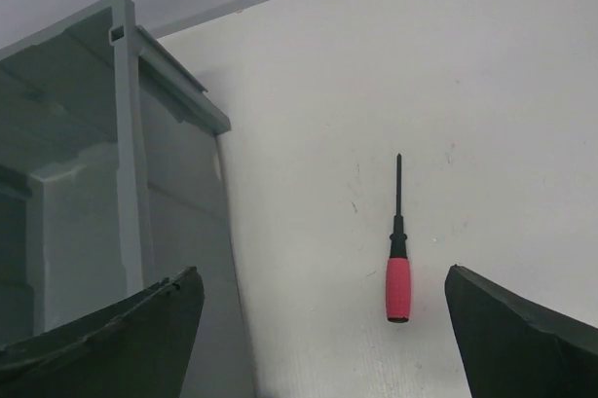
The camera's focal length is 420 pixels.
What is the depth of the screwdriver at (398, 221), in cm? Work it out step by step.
Real span ≈ 16.2 cm
Edge pixels: (398, 154), (398, 322)
Span in the image = 322 − 154 = 168 px
Distance from the camera = focal length × real span ÷ span in the image = 420 × 16.2 ÷ 168 = 40.5 cm
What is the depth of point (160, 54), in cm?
36.7
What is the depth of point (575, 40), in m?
0.39
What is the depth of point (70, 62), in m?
0.38
